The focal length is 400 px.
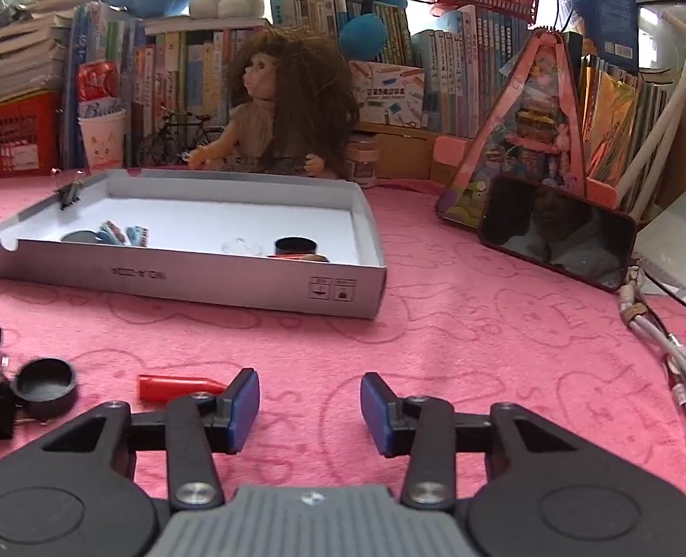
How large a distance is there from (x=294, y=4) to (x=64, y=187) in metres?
0.471

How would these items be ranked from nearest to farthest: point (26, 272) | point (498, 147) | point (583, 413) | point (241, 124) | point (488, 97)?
point (583, 413), point (26, 272), point (498, 147), point (241, 124), point (488, 97)

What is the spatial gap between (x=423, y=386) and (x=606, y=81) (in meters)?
0.638

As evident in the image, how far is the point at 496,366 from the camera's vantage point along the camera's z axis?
218mm

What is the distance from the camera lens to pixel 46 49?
17.34 inches

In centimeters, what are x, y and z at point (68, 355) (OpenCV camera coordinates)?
(-14.5, 4.1, 17.4)

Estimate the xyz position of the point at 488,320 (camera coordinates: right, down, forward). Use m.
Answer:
(0.101, 0.029, 0.265)

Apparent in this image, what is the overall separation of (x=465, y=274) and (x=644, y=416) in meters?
0.190

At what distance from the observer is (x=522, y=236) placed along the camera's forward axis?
383 millimetres

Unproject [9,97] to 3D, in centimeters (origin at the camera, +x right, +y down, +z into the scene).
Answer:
(-56.6, -31.9, 45.4)

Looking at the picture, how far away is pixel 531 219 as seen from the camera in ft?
1.242

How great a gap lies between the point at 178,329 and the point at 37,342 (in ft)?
0.285

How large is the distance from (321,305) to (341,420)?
0.284 ft

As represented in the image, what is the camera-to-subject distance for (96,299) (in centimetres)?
22.3

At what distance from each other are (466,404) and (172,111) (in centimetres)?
61.5

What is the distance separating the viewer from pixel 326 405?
17.8 centimetres

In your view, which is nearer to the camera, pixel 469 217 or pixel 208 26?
pixel 469 217

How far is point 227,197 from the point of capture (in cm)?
42.9

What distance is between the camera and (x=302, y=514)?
51mm

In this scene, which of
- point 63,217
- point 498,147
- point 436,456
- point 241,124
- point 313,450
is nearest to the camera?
point 436,456

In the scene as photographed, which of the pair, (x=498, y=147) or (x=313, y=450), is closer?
(x=313, y=450)

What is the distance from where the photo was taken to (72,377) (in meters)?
0.151
